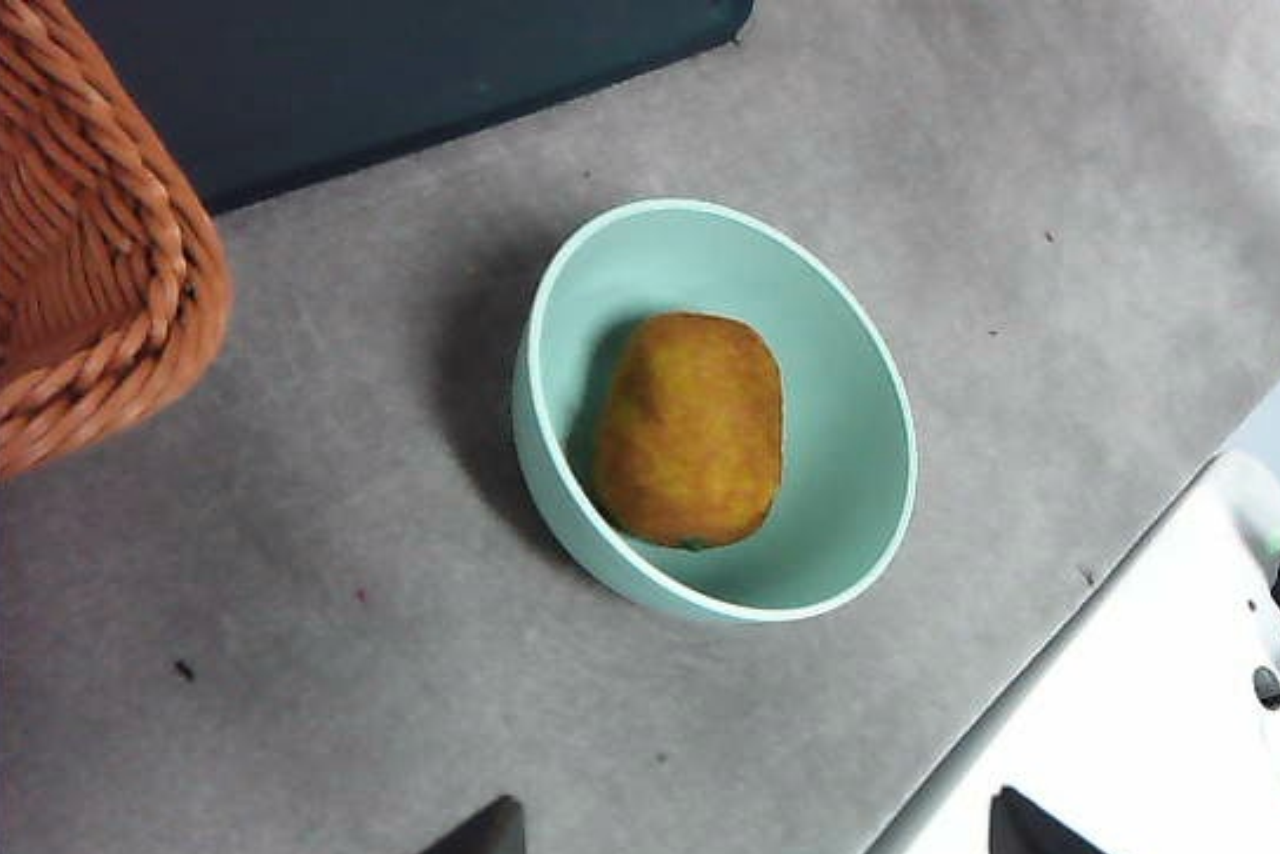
[request] When you look at this picture and think about how far things are from the camera, which would you say is nearer, the teal-green bowl or the brownish-orange fruit?
[reply] brownish-orange fruit
[request] From the camera, how far is the grey desk? I need it in inches. No need to be exact. Number only.
[reply] 10
[request] 0.9 inches of clearance, enough for the brownish-orange fruit?
[reply] No
